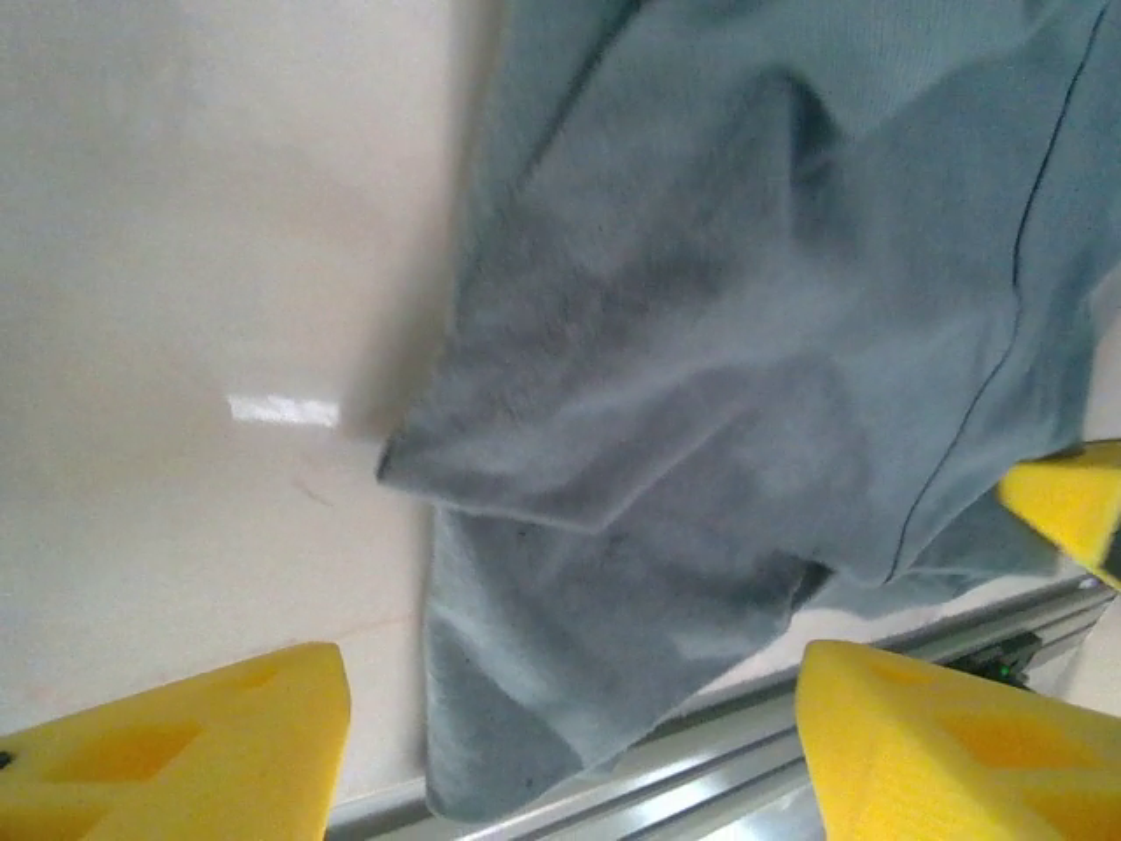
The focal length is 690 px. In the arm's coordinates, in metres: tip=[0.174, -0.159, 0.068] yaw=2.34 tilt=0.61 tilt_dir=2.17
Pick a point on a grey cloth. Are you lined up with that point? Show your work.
Grey cloth: at (789, 246)
Going straight down, the gripper lands at: (432, 508)
Gap right in the picture ≈ 0.079 m
Gap up in the picture ≈ 0.035 m
Picture right, in the arm's axes = (cos(yaw), sin(yaw)) = (cos(2.34), sin(2.34)) = (-0.696, 0.718)
Picture up, in the arm's axes = (-sin(yaw), cos(yaw)) = (-0.718, -0.696)
Move = gap right × picture right + gap up × picture up = 0.079 × (-0.696, 0.718) + 0.035 × (-0.718, -0.696) = (-0.080, 0.032) m
New position = tip + move = (0.174, -0.159) + (-0.080, 0.032) = (0.094, -0.127) m
Distance to move = √((-0.080)² + 0.032²) = 0.086 m
Lined up (within 0.02 m)? 0.086 ≥ 0.02, so no
